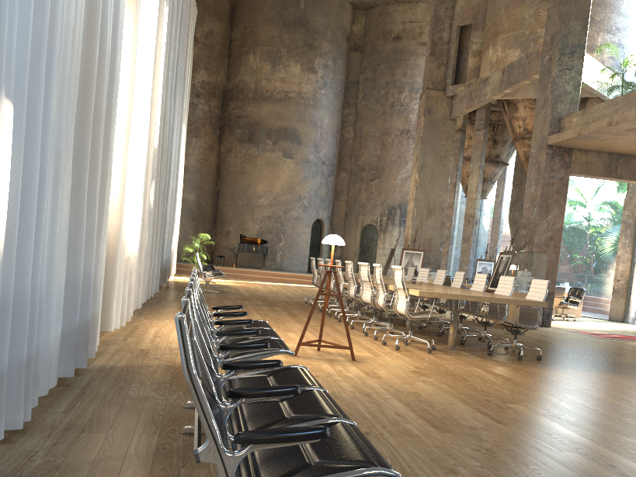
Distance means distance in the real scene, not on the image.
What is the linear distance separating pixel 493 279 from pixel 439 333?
16.7 feet

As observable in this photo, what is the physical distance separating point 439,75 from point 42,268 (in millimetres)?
19660

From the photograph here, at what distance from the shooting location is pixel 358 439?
91.5 inches

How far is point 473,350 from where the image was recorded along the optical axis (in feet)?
29.4

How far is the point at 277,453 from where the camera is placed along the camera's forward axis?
7.41ft

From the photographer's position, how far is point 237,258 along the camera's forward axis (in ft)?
86.8

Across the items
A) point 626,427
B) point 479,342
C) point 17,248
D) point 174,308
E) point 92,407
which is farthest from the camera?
point 174,308

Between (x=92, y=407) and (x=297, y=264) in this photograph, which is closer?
(x=92, y=407)

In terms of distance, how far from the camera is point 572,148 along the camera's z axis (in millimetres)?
14911

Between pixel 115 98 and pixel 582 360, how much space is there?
22.5 feet

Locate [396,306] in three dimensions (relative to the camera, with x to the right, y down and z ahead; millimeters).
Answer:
(1001, 877, 8704)

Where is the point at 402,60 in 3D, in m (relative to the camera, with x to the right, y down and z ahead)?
(3.40, -7.14, 28.53)

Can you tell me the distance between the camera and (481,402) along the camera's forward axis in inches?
212

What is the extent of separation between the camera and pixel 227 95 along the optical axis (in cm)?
2858

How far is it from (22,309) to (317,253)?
83.8 feet

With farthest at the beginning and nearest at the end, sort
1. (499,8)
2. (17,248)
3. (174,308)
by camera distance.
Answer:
1. (499,8)
2. (174,308)
3. (17,248)

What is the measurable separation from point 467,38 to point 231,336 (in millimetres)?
20764

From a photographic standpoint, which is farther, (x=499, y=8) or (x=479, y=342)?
(x=499, y=8)

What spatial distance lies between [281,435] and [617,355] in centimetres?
955

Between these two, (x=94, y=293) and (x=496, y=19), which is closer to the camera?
(x=94, y=293)

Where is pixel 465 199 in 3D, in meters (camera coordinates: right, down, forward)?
(6.51, -1.67, 30.71)

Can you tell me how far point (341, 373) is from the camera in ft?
20.1

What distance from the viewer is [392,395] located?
530 centimetres
